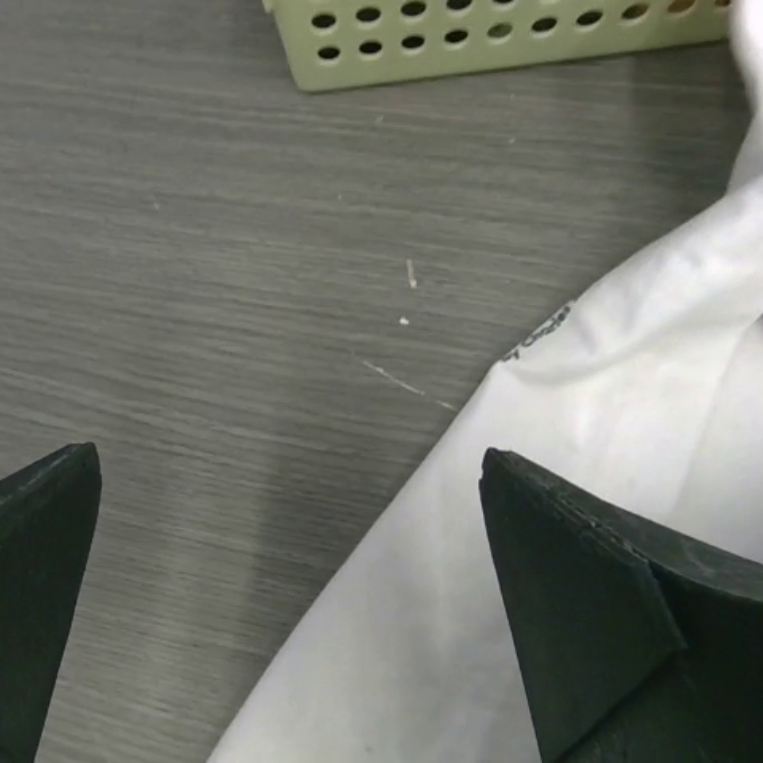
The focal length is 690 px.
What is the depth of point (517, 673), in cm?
19.4
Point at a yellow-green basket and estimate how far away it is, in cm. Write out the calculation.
Location: (358, 43)
Edge pixels: (285, 45), (677, 45)
Size in the image = 677 - 285 = 392 px
True size ≈ 14.0 cm
Distance from the camera = focal length · true size / size in the image = 690 · 14.0 / 392 = 24.6 cm
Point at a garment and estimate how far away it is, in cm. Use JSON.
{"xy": [743, 390], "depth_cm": 20.7}
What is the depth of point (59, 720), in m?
0.21
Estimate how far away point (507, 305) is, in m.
0.23
